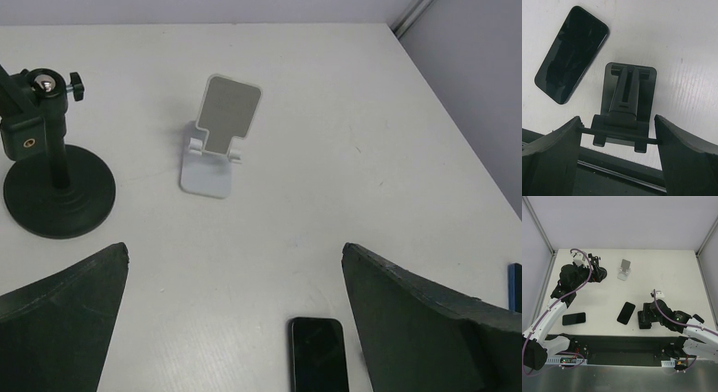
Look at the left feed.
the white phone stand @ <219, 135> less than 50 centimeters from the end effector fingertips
yes
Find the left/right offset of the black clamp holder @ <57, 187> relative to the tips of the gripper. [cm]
left: 18.9 centimeters
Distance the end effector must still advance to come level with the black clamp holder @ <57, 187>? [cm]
17.5 centimeters
